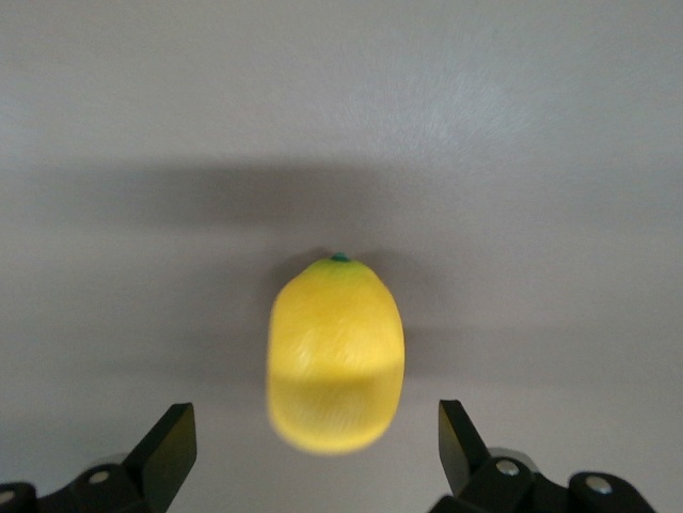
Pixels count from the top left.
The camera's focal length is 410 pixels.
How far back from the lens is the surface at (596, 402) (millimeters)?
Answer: 223
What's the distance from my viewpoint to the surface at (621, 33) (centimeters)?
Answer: 17.6
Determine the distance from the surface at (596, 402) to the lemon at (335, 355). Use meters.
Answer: 0.162
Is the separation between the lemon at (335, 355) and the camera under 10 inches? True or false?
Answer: True.
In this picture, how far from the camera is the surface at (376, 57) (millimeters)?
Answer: 181
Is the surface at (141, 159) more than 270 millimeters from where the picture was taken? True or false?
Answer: False.
